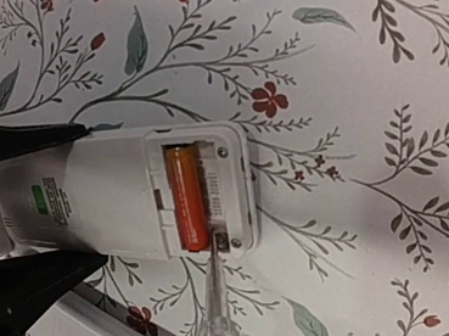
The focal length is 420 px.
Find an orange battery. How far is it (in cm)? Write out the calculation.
Location: (181, 156)
Edges: (178, 146), (199, 250)
Size in pixels = √((199 - 178)² + (250 - 146)²) = 106 px
Real size ≈ 4.2 cm
Depth = focal length · real size / size in pixels = 420 · 4.2 / 106 = 16.6 cm
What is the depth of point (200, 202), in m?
0.16
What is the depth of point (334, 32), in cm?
14.8
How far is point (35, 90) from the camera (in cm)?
20.8
